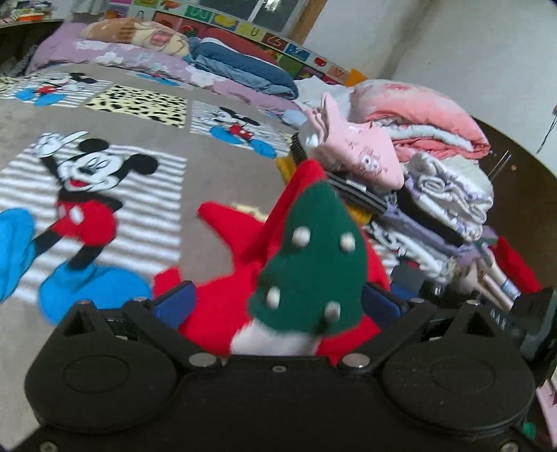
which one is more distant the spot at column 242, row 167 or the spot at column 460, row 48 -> spot at column 460, row 48
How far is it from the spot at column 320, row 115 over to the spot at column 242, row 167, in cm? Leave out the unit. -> 18.0
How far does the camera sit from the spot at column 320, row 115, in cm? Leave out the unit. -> 44.7
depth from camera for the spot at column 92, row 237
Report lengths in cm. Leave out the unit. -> 21.4
